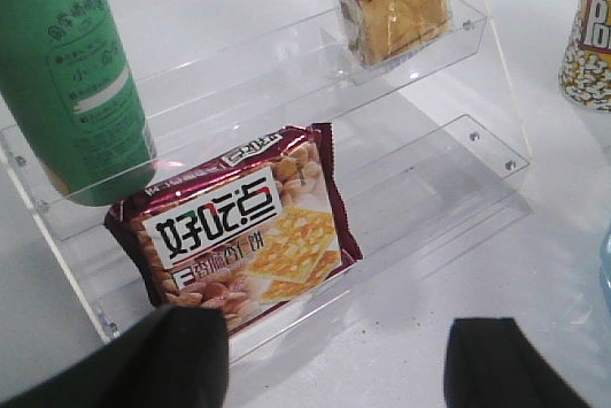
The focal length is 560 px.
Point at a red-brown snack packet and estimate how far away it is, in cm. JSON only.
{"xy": [241, 233], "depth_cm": 34.6}
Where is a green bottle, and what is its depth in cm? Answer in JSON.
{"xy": [49, 45], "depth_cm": 26.4}
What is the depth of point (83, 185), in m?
0.329
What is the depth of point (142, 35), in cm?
63.7
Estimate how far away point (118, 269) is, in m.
0.439
